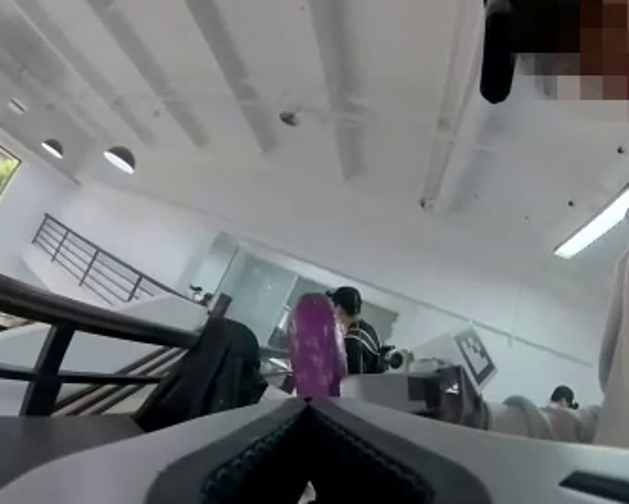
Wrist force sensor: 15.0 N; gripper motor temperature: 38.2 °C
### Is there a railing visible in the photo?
Yes, a dark railing is visible in the photo.

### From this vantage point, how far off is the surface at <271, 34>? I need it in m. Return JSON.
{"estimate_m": 2.54}

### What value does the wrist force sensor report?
The wrist force sensor reports 15.0 N.

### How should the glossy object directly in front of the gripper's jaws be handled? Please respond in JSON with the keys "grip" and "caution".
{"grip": "close the jaws evenly around its sides with gentle, steady pressure", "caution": "avoid squeezing hard, as its smooth surface may slip or be marked"}

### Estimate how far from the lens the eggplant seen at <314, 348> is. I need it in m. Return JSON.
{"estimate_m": 0.21}

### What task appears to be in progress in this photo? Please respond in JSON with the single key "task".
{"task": "gripping or picking up a purple, rounded, elongated object"}

